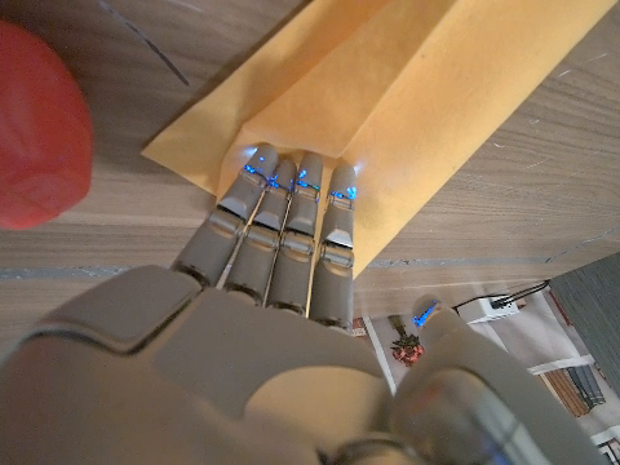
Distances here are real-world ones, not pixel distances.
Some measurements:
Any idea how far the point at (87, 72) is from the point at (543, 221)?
It's about 0.410 metres.
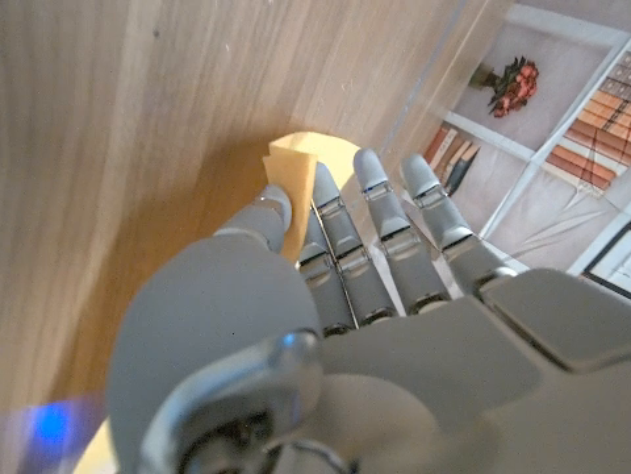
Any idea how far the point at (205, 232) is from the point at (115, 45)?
It's about 0.120 metres.
